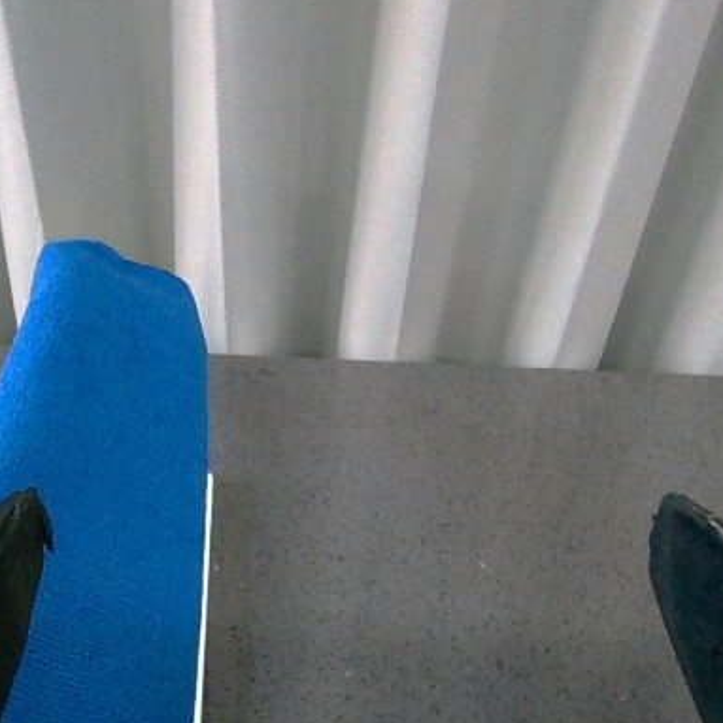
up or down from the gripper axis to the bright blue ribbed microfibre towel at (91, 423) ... down
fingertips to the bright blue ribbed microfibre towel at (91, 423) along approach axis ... 15.8 centimeters
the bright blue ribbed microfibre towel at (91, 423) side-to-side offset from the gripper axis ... 7.6 centimeters to the left
